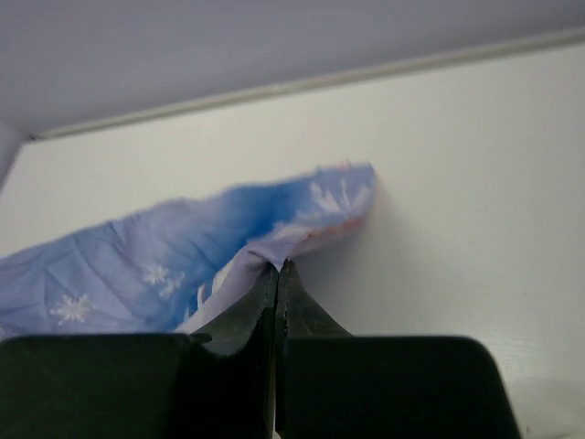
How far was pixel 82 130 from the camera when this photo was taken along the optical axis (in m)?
0.748

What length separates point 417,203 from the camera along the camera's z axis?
43.6 centimetres

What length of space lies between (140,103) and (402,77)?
18.87 inches

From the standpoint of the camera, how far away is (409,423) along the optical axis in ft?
0.095

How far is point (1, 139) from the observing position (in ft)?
2.561

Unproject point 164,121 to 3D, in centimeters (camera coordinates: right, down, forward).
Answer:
(-23.9, -18.6, 66.2)

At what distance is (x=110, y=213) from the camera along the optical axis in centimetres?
59.5

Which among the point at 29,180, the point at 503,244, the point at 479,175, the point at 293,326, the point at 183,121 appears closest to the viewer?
the point at 293,326

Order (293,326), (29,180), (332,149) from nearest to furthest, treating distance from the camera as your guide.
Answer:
1. (293,326)
2. (332,149)
3. (29,180)

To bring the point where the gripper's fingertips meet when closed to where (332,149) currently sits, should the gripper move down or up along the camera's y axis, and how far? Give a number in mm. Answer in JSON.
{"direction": "up", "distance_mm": 121}

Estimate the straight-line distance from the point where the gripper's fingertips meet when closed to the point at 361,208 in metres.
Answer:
0.310

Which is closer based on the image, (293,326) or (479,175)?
(293,326)

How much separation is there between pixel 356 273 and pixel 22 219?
2.078 feet

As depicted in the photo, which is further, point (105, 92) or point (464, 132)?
point (105, 92)

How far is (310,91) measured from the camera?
1.890 feet

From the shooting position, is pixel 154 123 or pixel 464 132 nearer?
pixel 464 132

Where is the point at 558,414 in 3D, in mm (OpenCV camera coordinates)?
(232, 169, 314)

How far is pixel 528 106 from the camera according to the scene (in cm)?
44.7

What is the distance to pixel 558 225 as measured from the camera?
37.8 centimetres

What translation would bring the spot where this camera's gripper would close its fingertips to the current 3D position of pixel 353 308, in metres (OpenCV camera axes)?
(0.071, 0.078, 0.255)

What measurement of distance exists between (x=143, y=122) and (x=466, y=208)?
585 mm

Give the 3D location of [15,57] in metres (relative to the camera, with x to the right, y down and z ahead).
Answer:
(-0.471, -0.279, 0.605)

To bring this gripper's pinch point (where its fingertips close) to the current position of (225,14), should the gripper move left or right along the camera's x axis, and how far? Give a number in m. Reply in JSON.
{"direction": "left", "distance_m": 0.092}

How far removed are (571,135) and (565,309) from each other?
207 millimetres

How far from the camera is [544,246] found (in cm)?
37.4

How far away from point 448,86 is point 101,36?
1.718 ft

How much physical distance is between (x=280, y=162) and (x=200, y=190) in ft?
0.428
